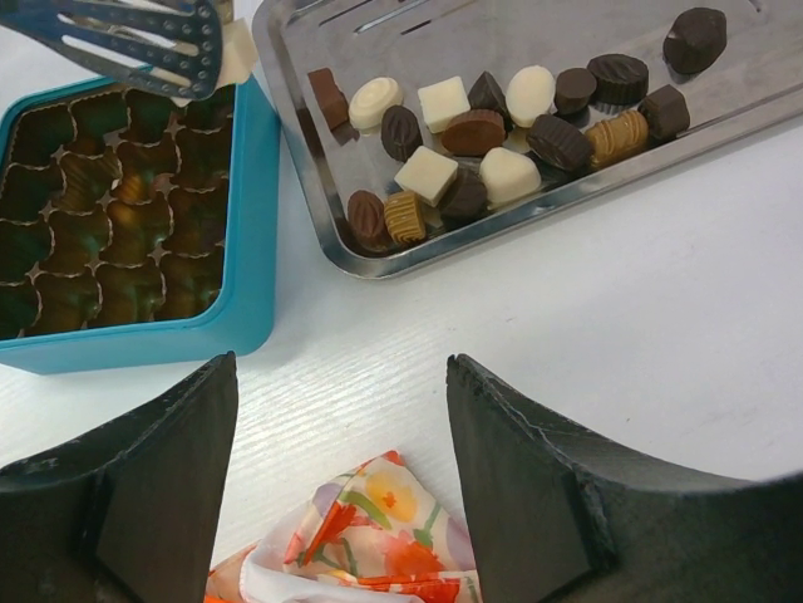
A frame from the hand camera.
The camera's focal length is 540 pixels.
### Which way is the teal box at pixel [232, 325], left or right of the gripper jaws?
left

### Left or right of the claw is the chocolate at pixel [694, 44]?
right

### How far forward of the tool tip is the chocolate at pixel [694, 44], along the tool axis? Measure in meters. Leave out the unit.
0.217

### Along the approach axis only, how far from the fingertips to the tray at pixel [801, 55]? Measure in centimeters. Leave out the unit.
20.9

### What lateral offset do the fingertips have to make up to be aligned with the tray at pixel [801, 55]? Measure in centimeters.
25.0 right

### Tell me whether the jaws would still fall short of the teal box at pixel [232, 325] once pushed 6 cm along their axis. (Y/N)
Y

